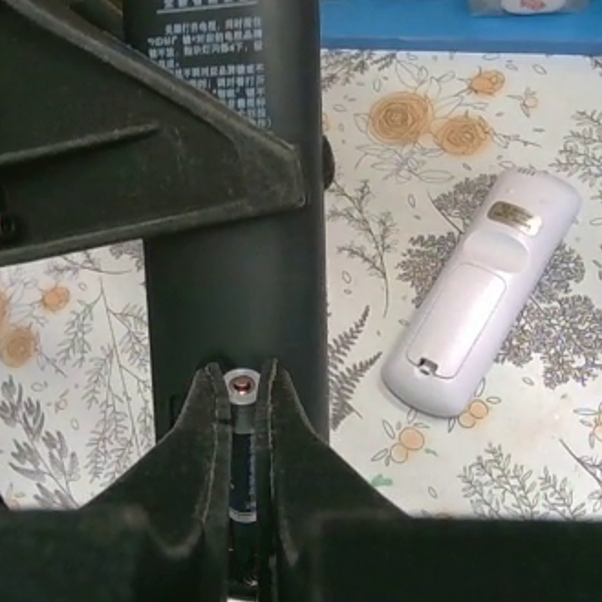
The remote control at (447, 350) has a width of 4 cm.
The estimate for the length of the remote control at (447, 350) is 14 cm.
